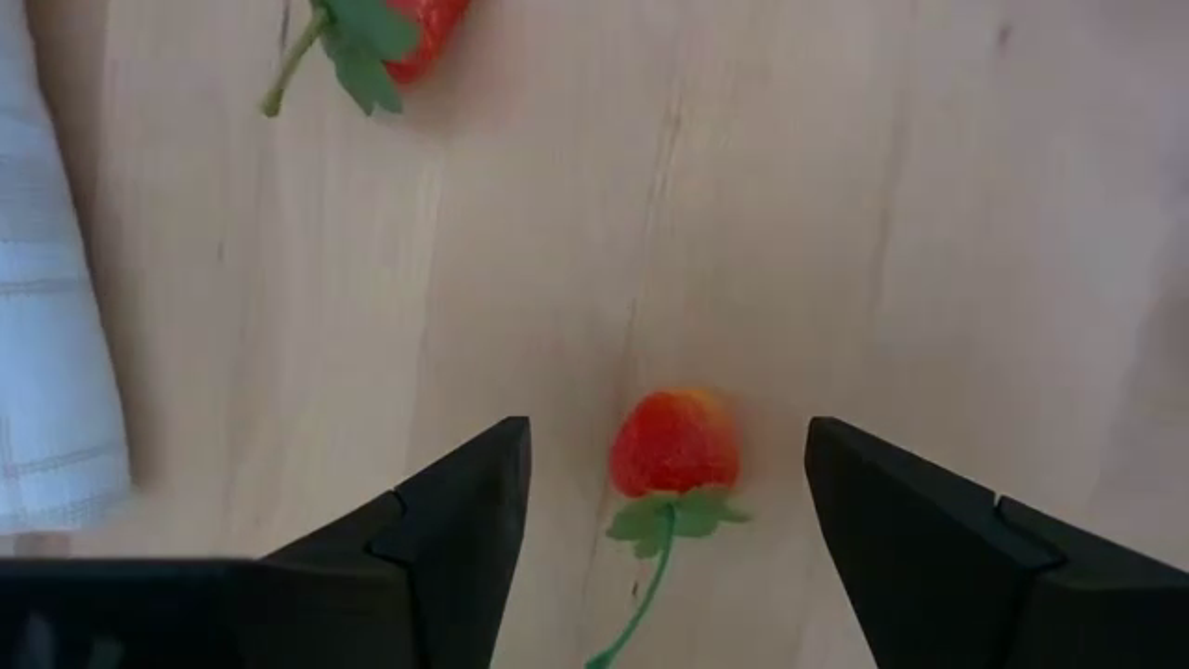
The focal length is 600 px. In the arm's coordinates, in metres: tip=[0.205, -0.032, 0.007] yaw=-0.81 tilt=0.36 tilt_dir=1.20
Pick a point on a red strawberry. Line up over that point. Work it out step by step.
Red strawberry: pixel (673, 443)
Spot straight below the gripper: (660, 429)
Offset right in the picture: about 0.003 m
Offset up in the picture: about -0.003 m
Picture right, in the arm's axes = (cos(yaw), sin(yaw)) = (cos(-0.81), sin(-0.81)) = (0.689, -0.724)
Picture up, in the arm's axes = (-sin(yaw), cos(yaw)) = (0.724, 0.689)
Move = offset right * picture right + offset up * picture up = 0.003 * (0.689, -0.724) + (-0.003) * (0.724, 0.689) = (0.000, -0.004) m
Target = tip + move = (0.205, -0.032) + (0.000, -0.004) = (0.205, -0.036) m
Distance to move = sqrt(0.000^2 + (-0.004)^2) = 0.004 m
Already lined up (within 0.02 m)? 0.004 < 0.02, so yes
